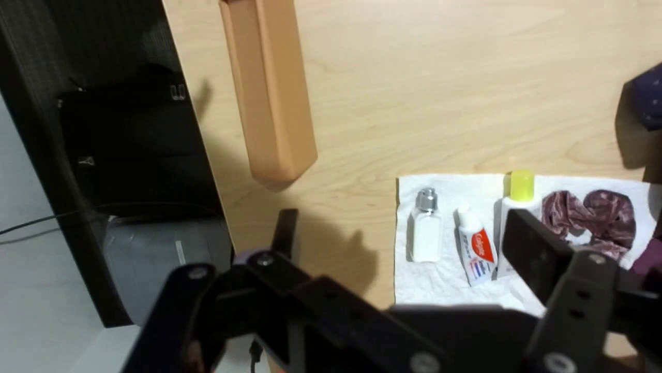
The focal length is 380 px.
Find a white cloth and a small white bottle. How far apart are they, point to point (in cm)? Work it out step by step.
White cloth: at (435, 287), depth ≈ 44.1 cm
Small white bottle: at (427, 235), depth ≈ 41.8 cm
Offset in the image plane ≈ 6.4 cm
Depth offset = 44.1 - 41.8 = 2.3 cm
Distance = √(offset in the image plane² + depth offset²) = √(6.4² + 2.3²) = 6.8 cm
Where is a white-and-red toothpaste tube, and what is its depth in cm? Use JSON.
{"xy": [477, 249], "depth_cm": 40.8}
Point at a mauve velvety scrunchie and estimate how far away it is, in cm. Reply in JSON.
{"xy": [615, 207], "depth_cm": 38.6}
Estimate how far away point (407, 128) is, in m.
0.381
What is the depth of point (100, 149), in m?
0.932
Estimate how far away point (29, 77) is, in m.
1.036
